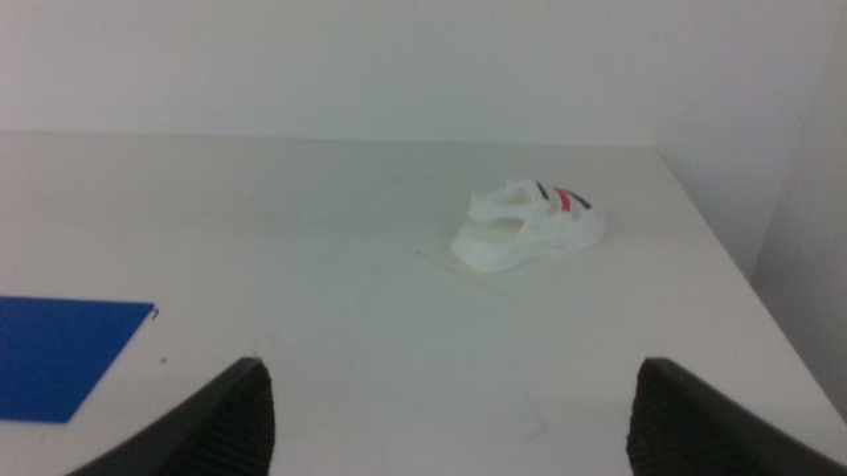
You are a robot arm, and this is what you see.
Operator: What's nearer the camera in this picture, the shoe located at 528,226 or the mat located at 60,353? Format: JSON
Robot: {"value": "mat"}
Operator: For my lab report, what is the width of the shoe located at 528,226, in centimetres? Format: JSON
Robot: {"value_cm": 6.0}
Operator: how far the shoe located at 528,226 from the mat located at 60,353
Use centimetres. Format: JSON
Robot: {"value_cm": 30.8}
